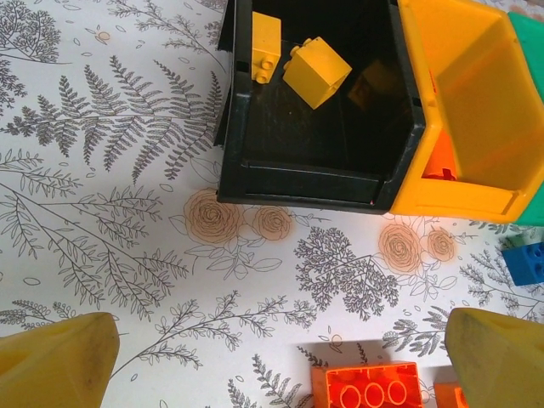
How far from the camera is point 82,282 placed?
18.6cm

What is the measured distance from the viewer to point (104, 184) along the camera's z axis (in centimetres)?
20.8

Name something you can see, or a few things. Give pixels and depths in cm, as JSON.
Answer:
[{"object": "black bin", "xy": [306, 184], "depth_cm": 20.8}]

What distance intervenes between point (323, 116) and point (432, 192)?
107mm

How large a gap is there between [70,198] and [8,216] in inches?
1.26

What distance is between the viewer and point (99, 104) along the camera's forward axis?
0.739 ft

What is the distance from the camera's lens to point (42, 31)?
23.1 cm

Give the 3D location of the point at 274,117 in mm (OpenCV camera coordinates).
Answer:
(0, -69, 264)

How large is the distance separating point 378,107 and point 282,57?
104 mm

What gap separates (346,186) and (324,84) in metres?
0.091

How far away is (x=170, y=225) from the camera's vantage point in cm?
21.2

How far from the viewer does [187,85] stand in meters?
0.252

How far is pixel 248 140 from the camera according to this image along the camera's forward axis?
249mm

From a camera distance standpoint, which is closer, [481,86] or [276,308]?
[276,308]

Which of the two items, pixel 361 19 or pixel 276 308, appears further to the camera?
pixel 361 19

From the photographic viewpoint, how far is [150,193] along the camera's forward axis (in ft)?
0.706

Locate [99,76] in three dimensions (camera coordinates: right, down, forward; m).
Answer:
(-0.124, -0.090, 0.232)

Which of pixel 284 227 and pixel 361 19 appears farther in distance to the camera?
pixel 361 19
